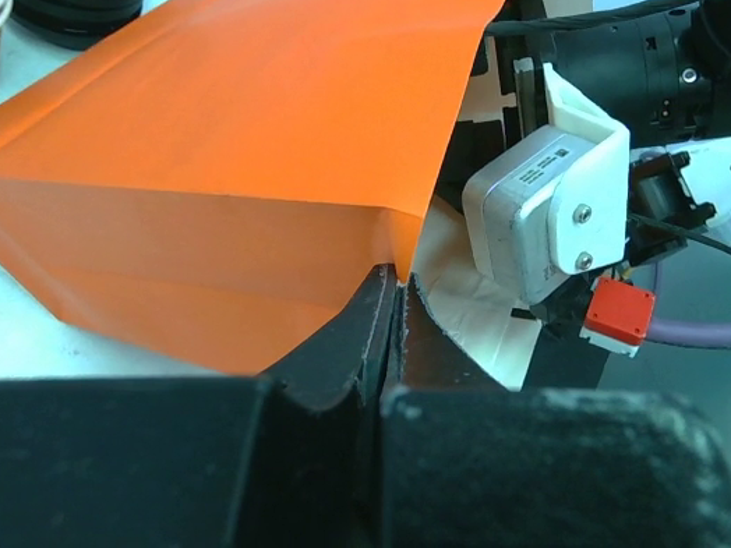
the orange paper bag at pixel 196,191 z distance from camera: 17.6 cm
the orange paper bag at pixel 196,191 left or right of hand: left
